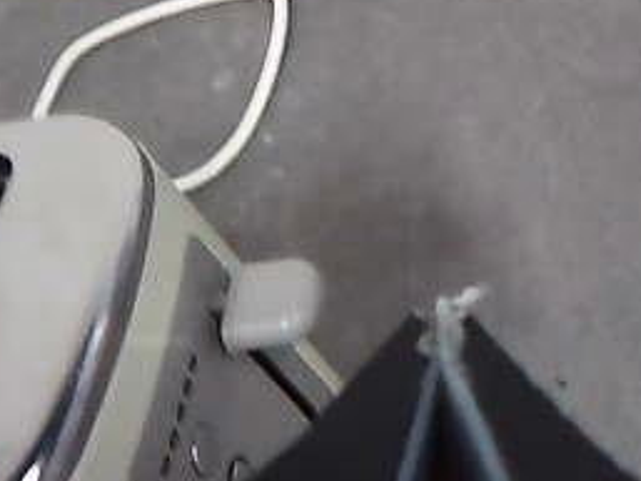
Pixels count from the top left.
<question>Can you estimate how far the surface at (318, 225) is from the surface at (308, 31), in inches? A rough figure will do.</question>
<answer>5 in</answer>
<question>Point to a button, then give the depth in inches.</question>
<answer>(198, 462), 13 in</answer>
